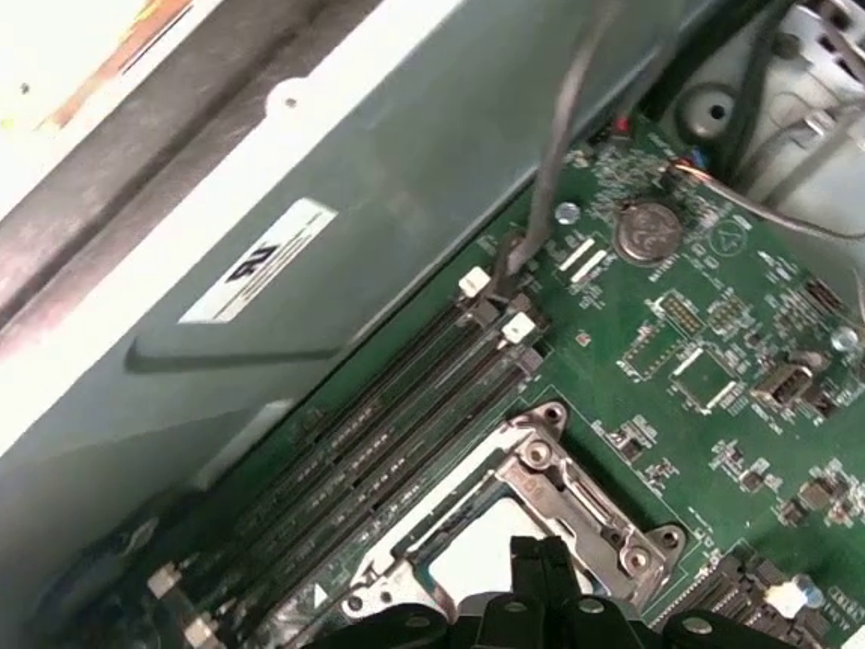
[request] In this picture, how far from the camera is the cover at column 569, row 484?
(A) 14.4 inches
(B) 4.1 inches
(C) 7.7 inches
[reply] (C)
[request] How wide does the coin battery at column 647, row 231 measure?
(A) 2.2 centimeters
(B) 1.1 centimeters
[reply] (A)
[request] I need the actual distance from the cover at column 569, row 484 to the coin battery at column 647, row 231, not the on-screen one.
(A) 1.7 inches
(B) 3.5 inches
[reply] (B)
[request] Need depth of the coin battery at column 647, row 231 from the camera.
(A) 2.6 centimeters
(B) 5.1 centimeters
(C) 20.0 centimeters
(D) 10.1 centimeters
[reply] (C)
